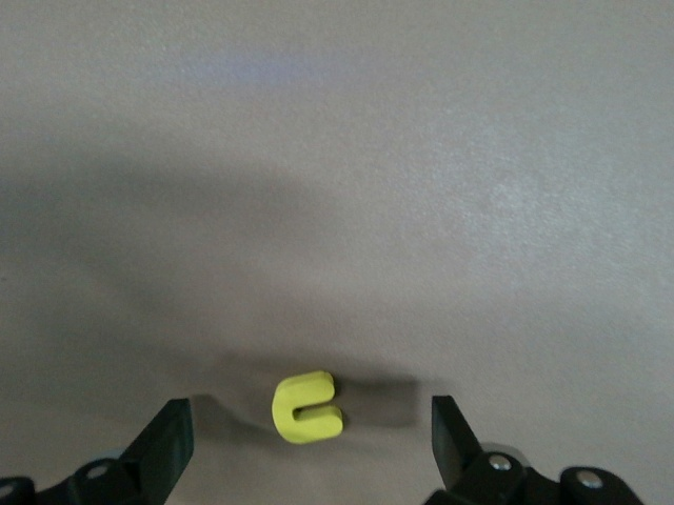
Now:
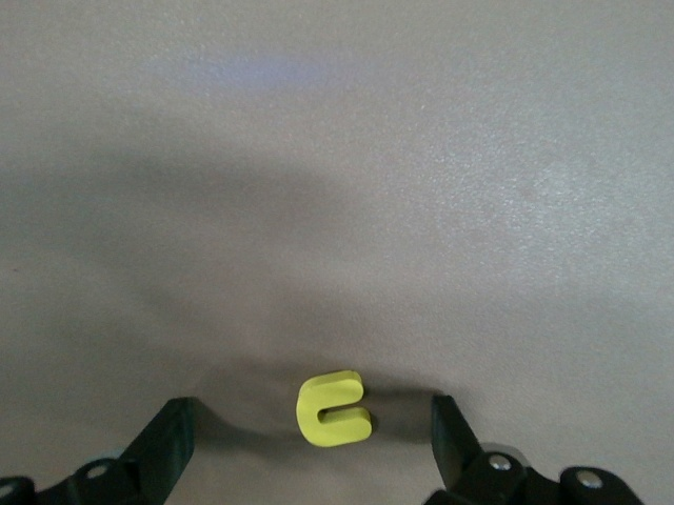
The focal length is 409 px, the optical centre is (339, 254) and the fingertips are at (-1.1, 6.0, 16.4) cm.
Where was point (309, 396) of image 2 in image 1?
[284, 396]
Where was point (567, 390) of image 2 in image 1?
[522, 388]
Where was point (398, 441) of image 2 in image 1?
[369, 436]
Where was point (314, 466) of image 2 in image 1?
[294, 456]
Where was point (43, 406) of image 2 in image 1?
[39, 400]
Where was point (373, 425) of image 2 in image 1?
[344, 423]
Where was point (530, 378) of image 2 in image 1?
[489, 376]
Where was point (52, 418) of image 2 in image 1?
[47, 411]
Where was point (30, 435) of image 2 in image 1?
[26, 428]
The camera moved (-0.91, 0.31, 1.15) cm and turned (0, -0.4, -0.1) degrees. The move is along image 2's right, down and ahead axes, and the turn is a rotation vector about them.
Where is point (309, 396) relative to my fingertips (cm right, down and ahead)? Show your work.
Same point in image 1: (284, 396)
Lens distortion: small
Corrected for the turn = (284, 396) rotated by (0, 0.4, 0.1) degrees = (287, 396)
Disparity in x = 287 - 309 = -22 px
Pixels from centre = 287 - 339 = -52 px
Depth = (focal length * move right - pixels from centre * move ahead) / disparity = (409 * (-0.91) - (-52) * 1.15) / (-22) = (-372.19 - (-59.8)) / (-22) = -312.39 / (-22) = 14.2 cm
Right of the camera = (x - centre x) * depth / focal length = (309 - 339) * 14.2 / 409 = -1.0 cm
Down from the camera = (y - centre y) * depth / focal length = (396 - 254) * 14.2 / 409 = 4.9 cm
From the fingertips = (right, down, depth) - fingertips = (-1.0, 4.9, 14.2) - (-1.1, 6.0, 16.4) = (0.1, -1.1, -2.2) cm
Would the fingertips close on that exact spot? maybe
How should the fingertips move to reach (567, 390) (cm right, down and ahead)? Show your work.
Same point in image 1: (522, 388)
Lens distortion: small
Corrected for the turn = (522, 388) rotated by (0, 0.4, 0.1) degrees = (525, 389)
Disparity in x = 525 - 567 = -42 px
Pixels from centre = 525 - 339 = 186 px
Depth = (focal length * move right - pixels from centre * move ahead) / disparity = (409 * (-0.91) - 186 * 1.15) / (-42) = (-372.19 - 213.9) / (-42) = -586.09 / (-42) = 14.0 cm
Right of the camera = (x - centre x) * depth / focal length = (567 - 339) * 14.0 / 409 = 7.8 cm
Down from the camera = (y - centre y) * depth / focal length = (390 - 254) * 14.0 / 409 = 4.7 cm
From the fingertips = (right, down, depth) - fingertips = (7.8, 4.7, 14.0) - (-1.1, 6.0, 16.4) = (8.9, -1.3, -2.4) cm
Would the fingertips close on that exact spot? no
